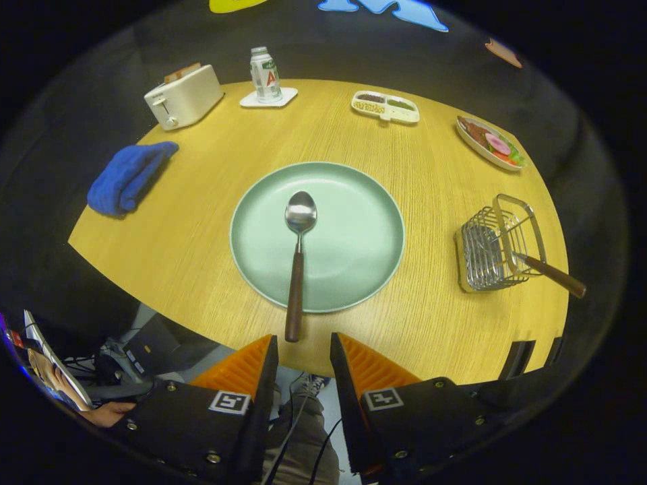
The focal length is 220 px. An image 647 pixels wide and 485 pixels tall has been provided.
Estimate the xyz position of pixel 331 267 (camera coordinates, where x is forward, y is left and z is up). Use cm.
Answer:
(25.2, -1.0, -3.3)

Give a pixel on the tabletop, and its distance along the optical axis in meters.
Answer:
(198, 222), 0.282 meters

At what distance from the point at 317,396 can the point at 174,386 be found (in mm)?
957

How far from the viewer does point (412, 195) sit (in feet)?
1.002

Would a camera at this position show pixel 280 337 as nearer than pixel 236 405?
No

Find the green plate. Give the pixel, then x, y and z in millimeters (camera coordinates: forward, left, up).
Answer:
(360, 229), at (272, -46, 19)

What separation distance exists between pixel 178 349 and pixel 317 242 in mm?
725

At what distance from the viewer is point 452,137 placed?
1.270 feet

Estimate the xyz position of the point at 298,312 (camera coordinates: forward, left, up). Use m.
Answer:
(0.191, 0.022, -0.073)

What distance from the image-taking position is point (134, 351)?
517mm

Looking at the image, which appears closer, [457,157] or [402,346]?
[402,346]

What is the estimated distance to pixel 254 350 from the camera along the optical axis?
11.4cm

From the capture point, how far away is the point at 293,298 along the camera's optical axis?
19.8 centimetres

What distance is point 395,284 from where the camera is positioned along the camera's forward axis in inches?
9.73

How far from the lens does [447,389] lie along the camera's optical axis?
0.198 feet

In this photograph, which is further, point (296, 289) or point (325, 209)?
point (325, 209)

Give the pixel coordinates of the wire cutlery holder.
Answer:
(491, 249)

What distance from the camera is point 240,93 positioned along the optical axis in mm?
494

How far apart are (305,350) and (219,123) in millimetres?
544

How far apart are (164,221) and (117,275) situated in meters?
0.138

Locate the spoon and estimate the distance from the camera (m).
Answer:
(298, 256), 0.234 m
